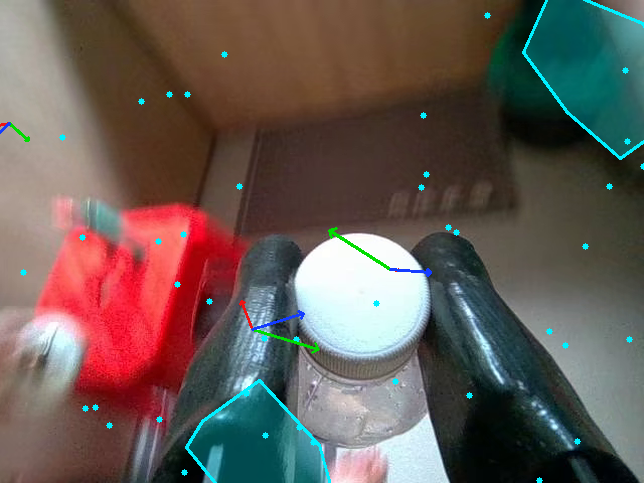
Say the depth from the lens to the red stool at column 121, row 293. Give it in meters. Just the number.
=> 0.642
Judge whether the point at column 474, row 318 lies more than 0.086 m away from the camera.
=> No
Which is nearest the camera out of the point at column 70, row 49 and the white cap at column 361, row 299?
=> white cap at column 361, row 299
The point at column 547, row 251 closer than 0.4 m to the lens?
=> No
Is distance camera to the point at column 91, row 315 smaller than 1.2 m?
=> Yes
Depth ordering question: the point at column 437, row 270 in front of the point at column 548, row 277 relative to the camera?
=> Yes
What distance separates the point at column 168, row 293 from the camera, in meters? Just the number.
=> 0.620
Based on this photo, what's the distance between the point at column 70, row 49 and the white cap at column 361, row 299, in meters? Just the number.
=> 1.137
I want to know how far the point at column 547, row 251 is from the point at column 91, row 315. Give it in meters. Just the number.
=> 0.905
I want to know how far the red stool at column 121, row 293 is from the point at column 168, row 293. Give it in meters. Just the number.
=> 0.088
